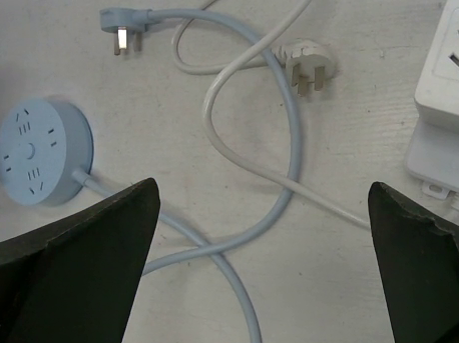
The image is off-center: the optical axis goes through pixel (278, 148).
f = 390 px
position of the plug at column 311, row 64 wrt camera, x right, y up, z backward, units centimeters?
[2.2, 5.7, -26.7]
